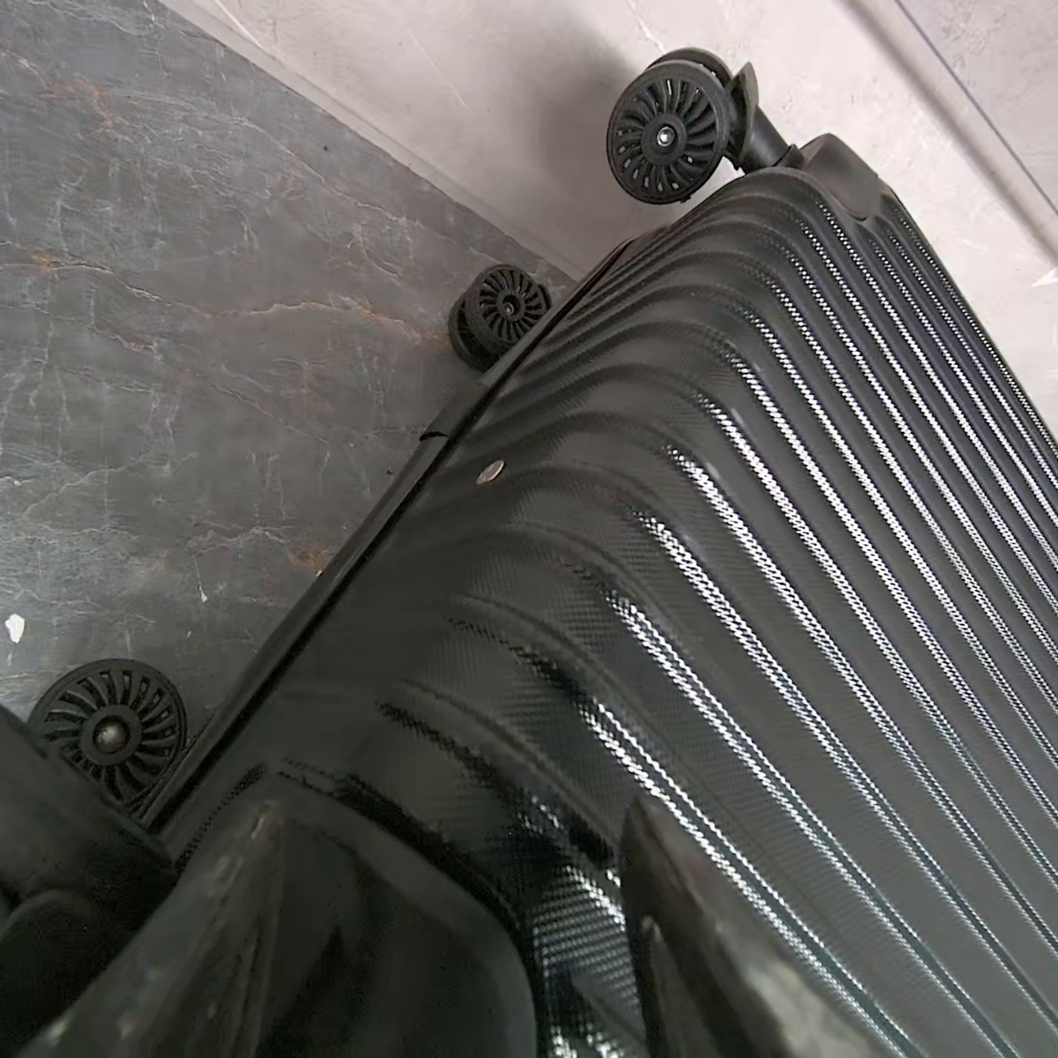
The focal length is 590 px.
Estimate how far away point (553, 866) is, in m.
0.10
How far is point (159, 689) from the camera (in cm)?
25.5
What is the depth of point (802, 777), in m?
0.13
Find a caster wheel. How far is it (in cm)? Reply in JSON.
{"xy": [675, 112], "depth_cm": 26.5}
